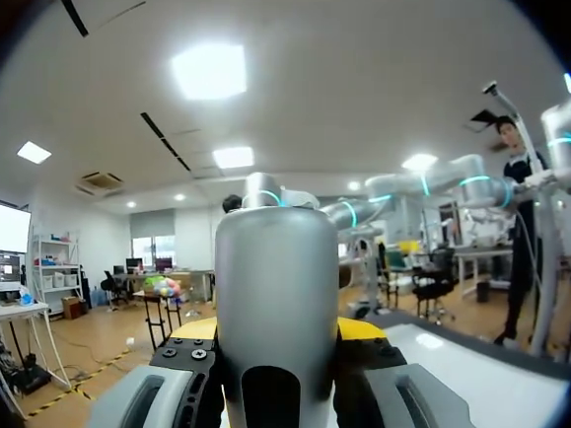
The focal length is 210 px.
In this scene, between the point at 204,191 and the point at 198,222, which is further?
the point at 198,222

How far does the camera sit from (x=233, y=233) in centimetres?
7.3

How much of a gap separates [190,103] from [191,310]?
12.125ft

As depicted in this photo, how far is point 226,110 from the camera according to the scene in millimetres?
2106

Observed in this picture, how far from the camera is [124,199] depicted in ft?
12.180

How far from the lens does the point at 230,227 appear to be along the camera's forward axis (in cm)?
7.5

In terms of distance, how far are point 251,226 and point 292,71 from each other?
2093mm

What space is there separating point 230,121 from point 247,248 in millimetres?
2607

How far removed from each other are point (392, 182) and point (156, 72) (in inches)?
79.22

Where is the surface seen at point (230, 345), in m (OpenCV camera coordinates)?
(-0.021, 0.050, 0.066)

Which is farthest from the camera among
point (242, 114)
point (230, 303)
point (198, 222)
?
point (198, 222)

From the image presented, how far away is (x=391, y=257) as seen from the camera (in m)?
2.320

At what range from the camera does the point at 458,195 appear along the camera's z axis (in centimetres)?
421.1

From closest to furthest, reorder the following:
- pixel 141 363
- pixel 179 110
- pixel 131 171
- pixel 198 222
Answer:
pixel 141 363
pixel 179 110
pixel 131 171
pixel 198 222

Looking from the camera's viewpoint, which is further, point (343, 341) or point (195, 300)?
point (195, 300)

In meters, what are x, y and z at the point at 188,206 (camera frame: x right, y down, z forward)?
(-2.396, -0.214, 4.813)

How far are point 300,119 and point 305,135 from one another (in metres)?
0.399

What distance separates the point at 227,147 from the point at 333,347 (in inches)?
123.53

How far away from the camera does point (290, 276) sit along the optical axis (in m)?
0.068

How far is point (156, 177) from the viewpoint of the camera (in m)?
3.318

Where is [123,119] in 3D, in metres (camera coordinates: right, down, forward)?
(-1.824, -1.127, 1.672)

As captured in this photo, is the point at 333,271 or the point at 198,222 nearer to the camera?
the point at 333,271

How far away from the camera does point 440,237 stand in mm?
4246
